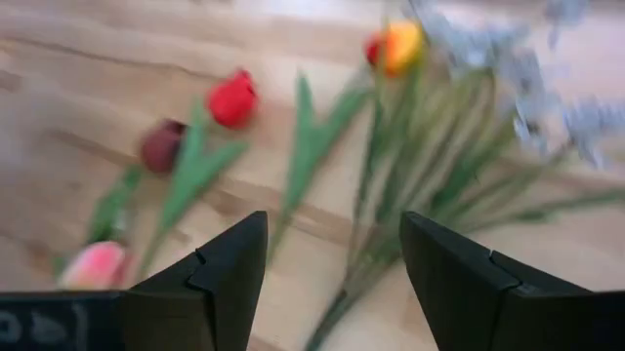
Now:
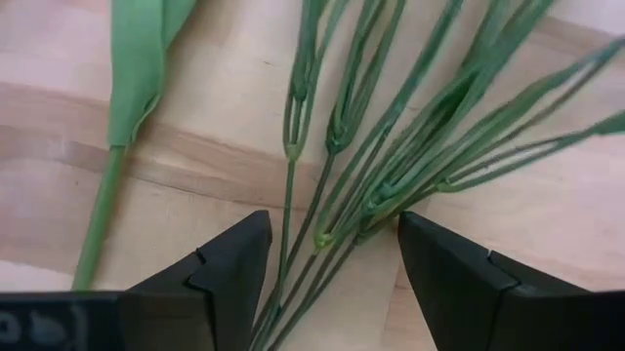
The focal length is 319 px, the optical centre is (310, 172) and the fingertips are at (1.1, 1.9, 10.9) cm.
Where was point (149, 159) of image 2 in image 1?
[295, 217]
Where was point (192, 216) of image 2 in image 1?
[311, 245]
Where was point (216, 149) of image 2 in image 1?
[324, 215]
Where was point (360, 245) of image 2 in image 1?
[392, 265]
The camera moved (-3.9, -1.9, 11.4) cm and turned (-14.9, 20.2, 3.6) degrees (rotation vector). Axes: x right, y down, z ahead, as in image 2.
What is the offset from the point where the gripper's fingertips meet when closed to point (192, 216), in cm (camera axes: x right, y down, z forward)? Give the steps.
Same point in image 1: (311, 245)
Lens distortion: small
With the camera's turn undone = (311, 245) rotated by (14.9, -20.2, -3.6) degrees = (197, 165)
Shift in y = 165 − 216 = -51 px
Pixels from centre = 165 − 172 = -7 px
Depth = (focal length × move down − pixels from centre × move ahead) / shift = (319 × (-1.9) − (-7) × 11.4) / (-51) = (-606.1 − (-79.8)) / (-51) = -526.3 / (-51) = 10.3 cm
Right of the camera = (x − centre x) × depth / focal length = (192 − 310) × 10.3 / 319 = -3.8 cm
Down from the camera = (y − centre y) × depth / focal length = (216 − 172) × 10.3 / 319 = 1.4 cm
Offset = (right, down, depth) − fingertips = (-3.8, 1.4, 10.3) − (1.1, 1.9, 10.9) = (-4.9, -0.5, -0.6) cm
Between the fingers? maybe
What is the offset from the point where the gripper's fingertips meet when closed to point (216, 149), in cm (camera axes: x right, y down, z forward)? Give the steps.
Same point in image 1: (324, 215)
Lens distortion: small
With the camera's turn undone = (324, 215) rotated by (14.9, -20.2, -3.6) degrees = (208, 133)
Shift in y = 133 − 149 = -16 px
Pixels from centre = 133 − 172 = -39 px
Depth = (focal length × move down − pixels from centre × move ahead) / shift = (319 × (-1.9) − (-39) × 11.4) / (-16) = (-606.1 − (-444.6)) / (-16) = -161.5 / (-16) = 10.1 cm
Right of the camera = (x − centre x) × depth / focal length = (216 − 310) × 10.1 / 319 = -3.0 cm
Down from the camera = (y − centre y) × depth / focal length = (149 − 172) × 10.1 / 319 = -0.7 cm
Offset = (right, down, depth) − fingertips = (-3.0, -0.7, 10.1) − (1.1, 1.9, 10.9) = (-4.1, -2.6, -0.8) cm
Between the fingers? no
